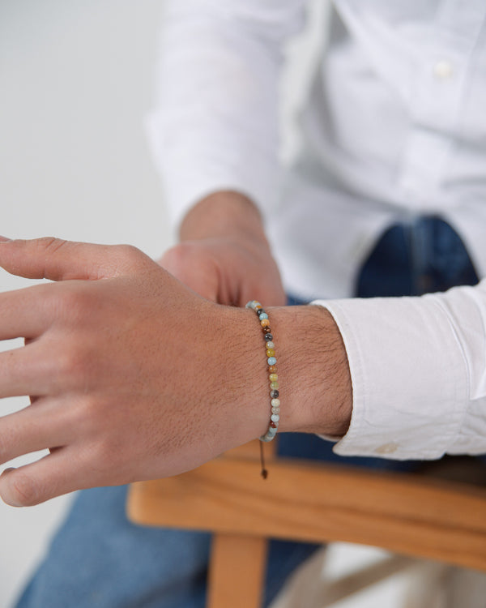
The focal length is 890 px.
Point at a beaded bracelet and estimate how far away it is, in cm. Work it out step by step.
Pixel: (271, 378)
Edge pixels: (258, 301), (265, 478)
Size in the image = sqrt((265 - 258)^2 + (478 - 301)^2) = 177 px
Real size: about 8.1 cm
Depth = focal length * real size / size in the image = 890 * 8.1 / 177 = 40.7 cm
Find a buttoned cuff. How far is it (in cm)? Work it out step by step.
Pixel: (401, 377)
Edge pixels: (388, 299), (414, 458)
Size in the image = sqrt((414 - 388)^2 + (458 - 299)^2) = 161 px
Real size: about 7.8 cm
Depth = focal length * real size / size in the image = 890 * 7.8 / 161 = 43.1 cm
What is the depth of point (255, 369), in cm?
40.4
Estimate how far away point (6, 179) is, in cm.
47.6
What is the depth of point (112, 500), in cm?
63.1
